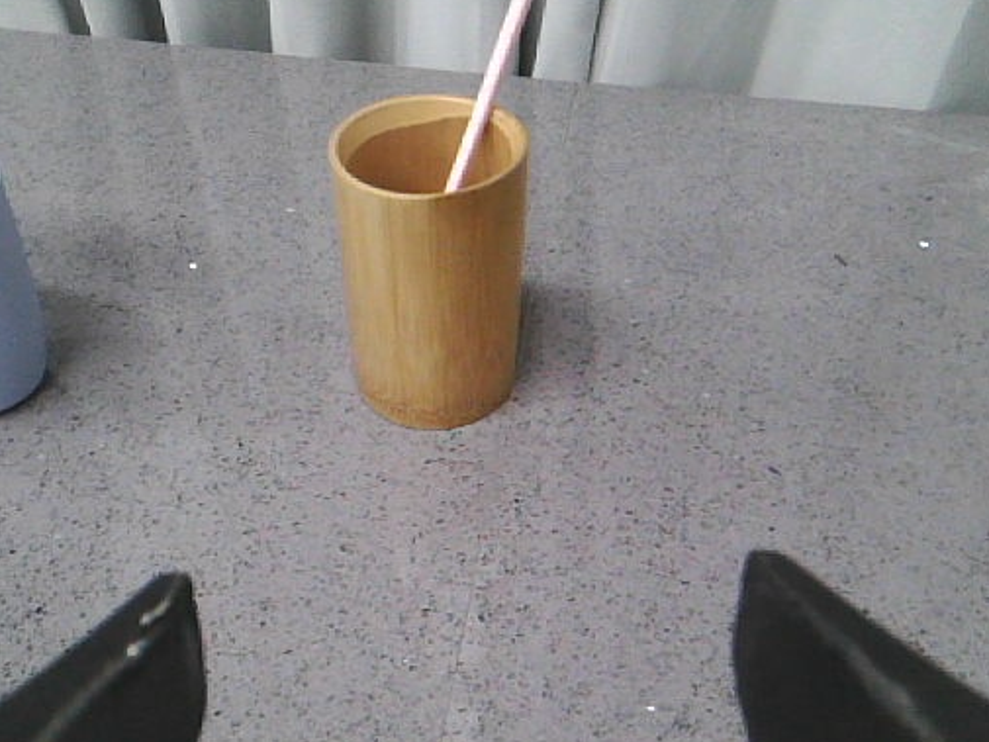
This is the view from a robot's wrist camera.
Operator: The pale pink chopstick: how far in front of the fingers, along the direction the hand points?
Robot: Estimated 12.6 inches.
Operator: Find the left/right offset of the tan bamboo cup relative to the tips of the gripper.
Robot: Looks like 0.7 inches to the left.
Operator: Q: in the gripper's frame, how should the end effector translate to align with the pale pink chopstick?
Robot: Shift it 0.2 inches to the left and 0.7 inches up.
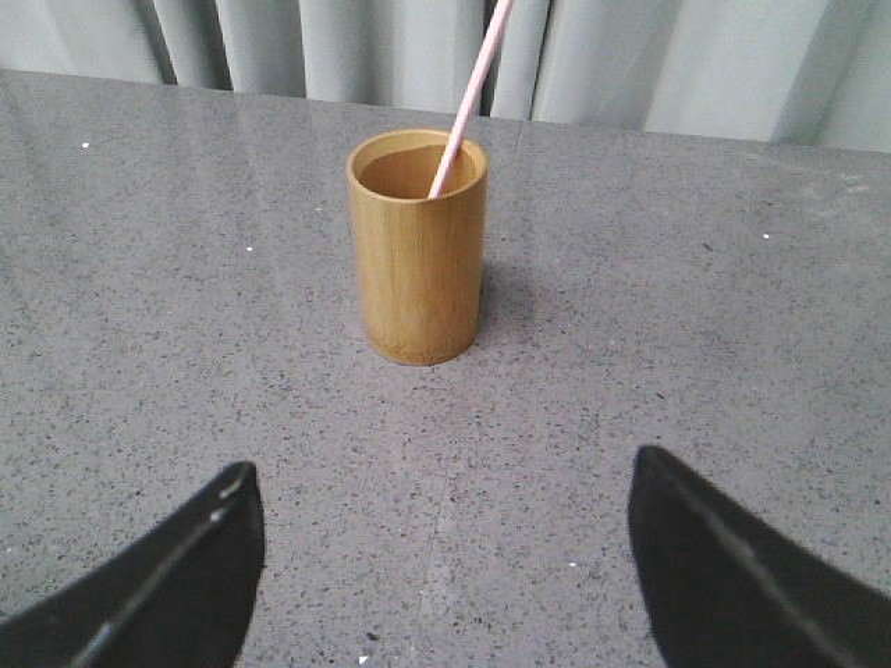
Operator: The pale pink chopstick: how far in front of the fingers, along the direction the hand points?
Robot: Estimated 12.9 inches.
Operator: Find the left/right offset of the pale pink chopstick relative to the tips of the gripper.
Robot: Looks like 1.0 inches to the right.
